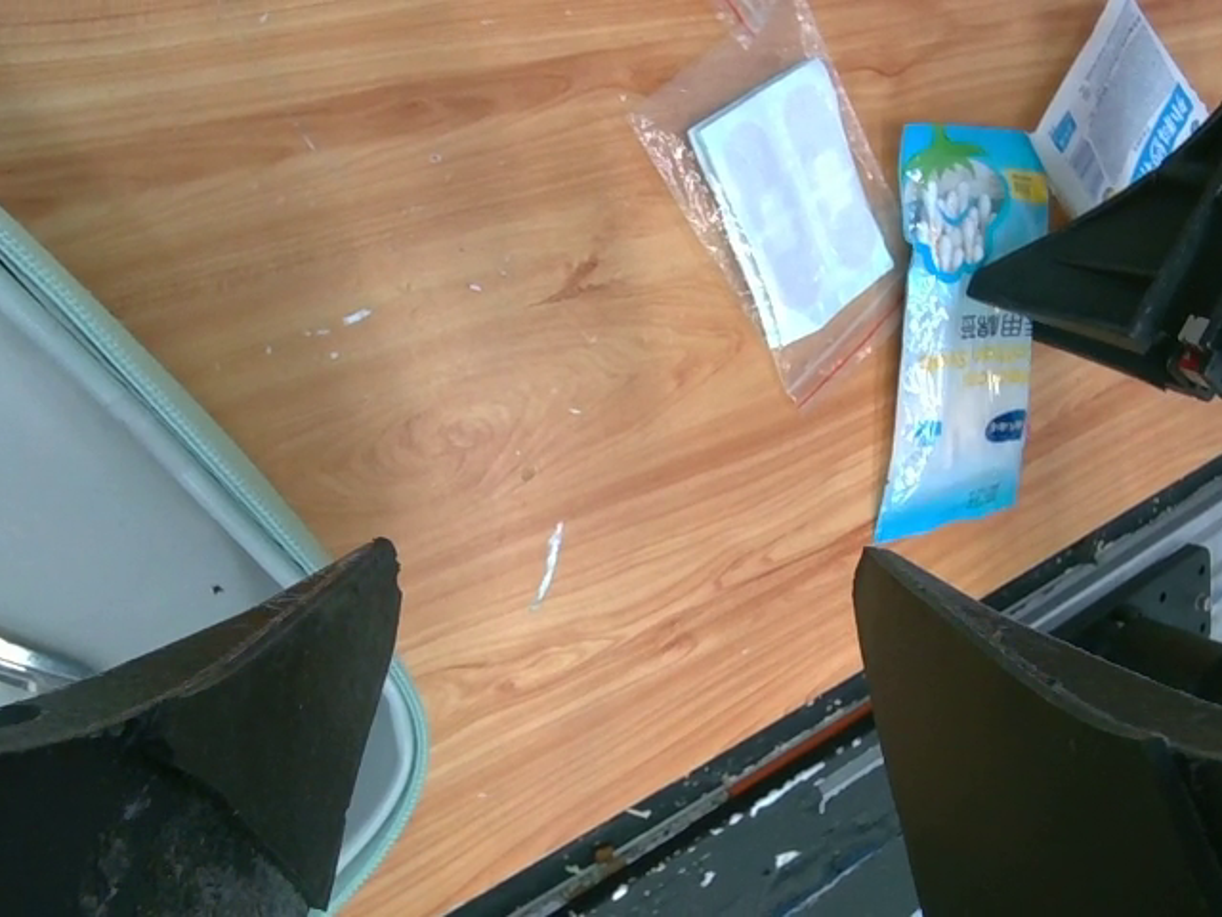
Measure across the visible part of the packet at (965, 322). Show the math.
Actual size: about 17.1 cm
Endpoints: (952, 519), (978, 129)
Size in pixels = sqrt((978 - 952)^2 + (519 - 129)^2) = 391 px
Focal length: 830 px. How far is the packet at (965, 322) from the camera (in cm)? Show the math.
Distance = focal length * actual size / size in pixels = 830 * 17.1 / 391 = 36.3 cm
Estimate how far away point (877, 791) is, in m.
0.399
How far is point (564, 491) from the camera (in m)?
0.291
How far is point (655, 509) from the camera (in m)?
0.311
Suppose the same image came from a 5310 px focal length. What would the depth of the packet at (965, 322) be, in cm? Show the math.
Distance = focal length * actual size / size in pixels = 5310 * 17.1 / 391 = 232.2 cm
